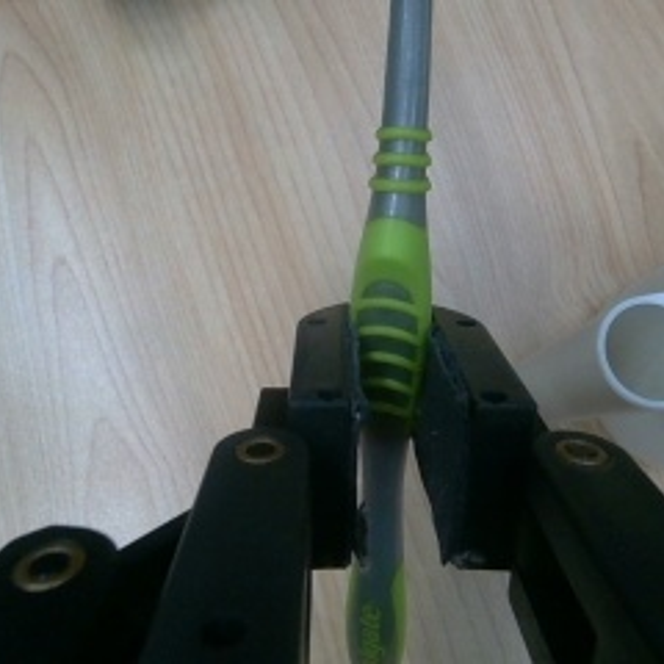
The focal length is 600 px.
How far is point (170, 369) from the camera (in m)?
0.208
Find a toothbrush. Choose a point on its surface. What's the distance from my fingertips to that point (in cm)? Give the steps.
Where the fingertips would meet: at (372, 377), depth ≈ 11.2 cm
Toothbrush: at (394, 266), depth ≈ 9.3 cm
Forward = object depth − fingertip depth = 9.3 − 11.2 = -1.9 cm
Right of the fingertips ≈ 0.2 cm
Down from the fingertips ≈ -1.8 cm
Distance = √(forward² + right² + down²) = √((-1.9)² + 0.2² + (-1.8)²) = 2.6 cm
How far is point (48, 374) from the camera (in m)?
0.206
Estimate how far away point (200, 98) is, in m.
0.232
